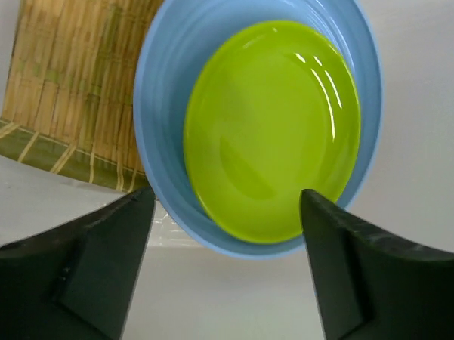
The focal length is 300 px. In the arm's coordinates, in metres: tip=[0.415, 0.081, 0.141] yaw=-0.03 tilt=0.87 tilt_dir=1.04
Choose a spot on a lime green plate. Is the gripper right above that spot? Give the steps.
Lime green plate: at (272, 128)
Spot straight below the gripper: (199, 182)
Offset right in the picture ≈ 0.055 m
Offset up in the picture ≈ 0.031 m
Picture right, in the arm's axes = (cos(yaw), sin(yaw)) = (cos(-0.03), sin(-0.03)) = (1.000, -0.030)
Picture up, in the arm's axes = (-sin(yaw), cos(yaw)) = (0.030, 1.000)
Move = offset right × picture right + offset up × picture up = 0.055 × (1.000, -0.030) + 0.031 × (0.030, 1.000) = (0.056, 0.029) m
New position = tip + move = (0.415, 0.081) + (0.056, 0.029) = (0.471, 0.110) m
Distance to move = √(0.056² + 0.029²) = 0.063 m
Lined up (within 0.02 m)? 0.063 ≥ 0.02, so no
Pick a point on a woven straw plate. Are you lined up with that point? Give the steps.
Woven straw plate: at (75, 75)
Spot straight below the gripper: (199, 182)
Offset right in the picture ≈ -0.062 m
Offset up in the picture ≈ 0.061 m
Picture right, in the arm's axes = (cos(yaw), sin(yaw)) = (cos(-0.03), sin(-0.03)) = (1.000, -0.030)
Picture up, in the arm's axes = (-sin(yaw), cos(yaw)) = (0.030, 1.000)
Move = offset right × picture right + offset up × picture up = -0.062 × (1.000, -0.030) + 0.061 × (0.030, 1.000) = (-0.060, 0.063) m
New position = tip + move = (0.415, 0.081) + (-0.060, 0.063) = (0.355, 0.144) m
Distance to move = √((-0.060)² + 0.063²) = 0.087 m
Lined up (within 0.02 m)? 0.087 ≥ 0.02, so no
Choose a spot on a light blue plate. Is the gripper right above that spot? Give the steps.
Light blue plate: at (170, 68)
Spot straight below the gripper: (199, 182)
Offset right in the picture ≈ -0.015 m
Offset up in the picture ≈ 0.066 m
Picture right, in the arm's axes = (cos(yaw), sin(yaw)) = (cos(-0.03), sin(-0.03)) = (1.000, -0.030)
Picture up, in the arm's axes = (-sin(yaw), cos(yaw)) = (0.030, 1.000)
Move = offset right × picture right + offset up × picture up = -0.015 × (1.000, -0.030) + 0.066 × (0.030, 1.000) = (-0.013, 0.066) m
New position = tip + move = (0.415, 0.081) + (-0.013, 0.066) = (0.402, 0.147) m
Distance to move = √((-0.013)² + 0.066²) = 0.067 m
Lined up (within 0.02 m)? 0.067 ≥ 0.02, so no
